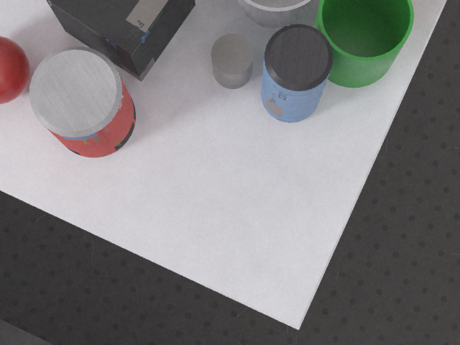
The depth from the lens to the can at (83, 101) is 770 millimetres.
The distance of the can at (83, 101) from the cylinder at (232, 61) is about 139 millimetres.
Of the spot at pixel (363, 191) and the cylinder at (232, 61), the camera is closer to the cylinder at (232, 61).
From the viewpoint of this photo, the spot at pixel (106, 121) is 769 millimetres away.
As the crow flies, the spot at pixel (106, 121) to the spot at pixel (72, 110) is 28 millimetres.
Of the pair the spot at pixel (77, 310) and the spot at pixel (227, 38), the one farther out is the spot at pixel (77, 310).
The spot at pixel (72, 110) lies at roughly 769 millimetres from the camera.
